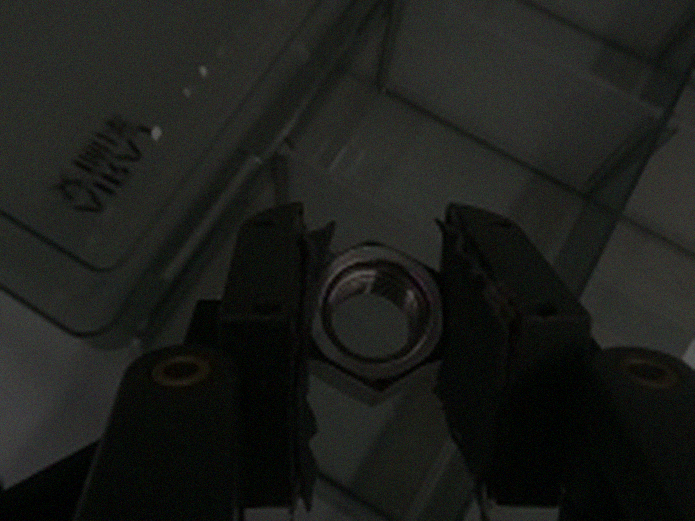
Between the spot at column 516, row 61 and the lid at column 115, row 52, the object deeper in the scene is the lid at column 115, row 52.
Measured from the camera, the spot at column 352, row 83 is 7.4 inches away.
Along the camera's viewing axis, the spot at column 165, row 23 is 7.4 inches out.
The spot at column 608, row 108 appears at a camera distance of 5.9 inches.
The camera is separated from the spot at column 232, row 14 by 7.5 inches.
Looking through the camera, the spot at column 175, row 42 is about 7.3 inches away.
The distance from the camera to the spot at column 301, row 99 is 5.7 inches.
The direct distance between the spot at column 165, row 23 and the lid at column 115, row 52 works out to 0.6 inches.
